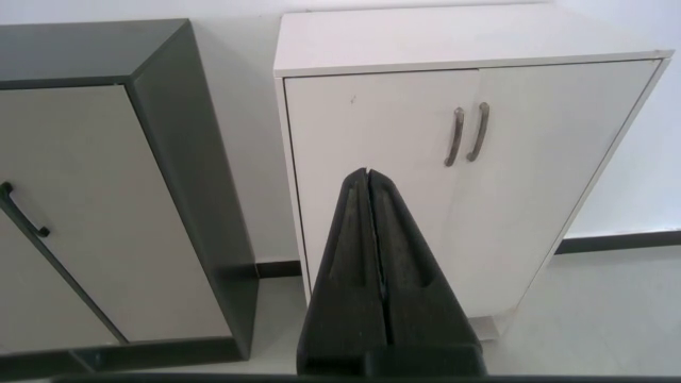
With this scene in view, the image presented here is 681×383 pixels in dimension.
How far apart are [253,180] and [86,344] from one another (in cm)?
51.2

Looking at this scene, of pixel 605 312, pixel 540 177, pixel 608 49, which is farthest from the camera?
pixel 605 312

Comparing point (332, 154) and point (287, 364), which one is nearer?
point (332, 154)

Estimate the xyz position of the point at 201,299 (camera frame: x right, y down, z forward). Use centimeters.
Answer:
(-27.8, 20.5, 68.4)

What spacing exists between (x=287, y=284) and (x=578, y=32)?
2.932ft

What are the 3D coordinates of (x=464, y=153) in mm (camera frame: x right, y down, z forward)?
(178, -62, 499)

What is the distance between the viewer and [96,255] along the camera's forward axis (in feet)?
1.910

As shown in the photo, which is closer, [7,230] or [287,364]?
[7,230]

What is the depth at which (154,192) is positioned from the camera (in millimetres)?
509

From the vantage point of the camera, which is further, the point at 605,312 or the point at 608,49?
the point at 605,312

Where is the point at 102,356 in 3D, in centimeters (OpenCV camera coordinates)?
(-59.6, 40.0, 84.9)

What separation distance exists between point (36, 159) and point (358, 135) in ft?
1.417

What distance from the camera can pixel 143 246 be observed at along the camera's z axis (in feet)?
1.896

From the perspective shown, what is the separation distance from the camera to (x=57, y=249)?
56.4cm

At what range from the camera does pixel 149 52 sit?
46.4 cm

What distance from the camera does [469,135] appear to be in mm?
479

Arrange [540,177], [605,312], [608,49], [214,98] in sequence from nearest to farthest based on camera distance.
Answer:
[608,49], [540,177], [214,98], [605,312]

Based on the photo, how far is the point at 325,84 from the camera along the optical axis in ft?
1.374

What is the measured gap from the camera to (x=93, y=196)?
502mm

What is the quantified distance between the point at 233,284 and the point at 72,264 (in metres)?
0.306

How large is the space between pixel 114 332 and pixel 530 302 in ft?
3.430

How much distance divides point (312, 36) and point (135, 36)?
273 mm

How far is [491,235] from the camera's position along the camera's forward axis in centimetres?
62.8
